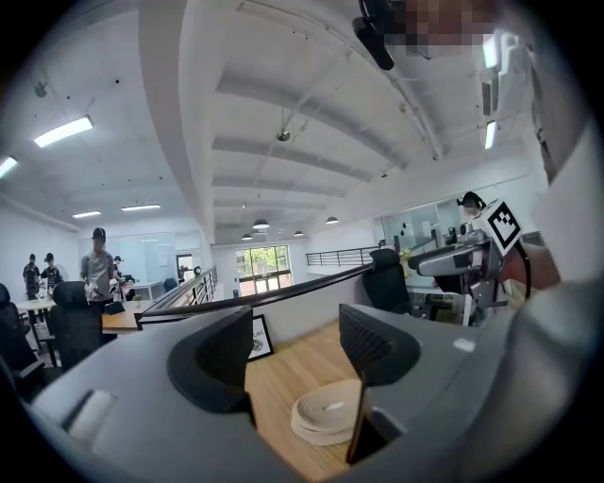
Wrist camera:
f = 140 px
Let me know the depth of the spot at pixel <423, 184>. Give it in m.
approximately 3.8 m
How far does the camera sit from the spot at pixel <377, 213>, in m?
approximately 5.4 m
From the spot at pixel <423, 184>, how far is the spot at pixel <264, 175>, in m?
approximately 5.4 m
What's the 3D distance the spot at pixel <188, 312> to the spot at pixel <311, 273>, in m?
approximately 7.6 m
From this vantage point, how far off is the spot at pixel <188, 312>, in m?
approximately 0.5 m
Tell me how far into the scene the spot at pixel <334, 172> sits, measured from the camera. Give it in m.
approximately 4.4 m
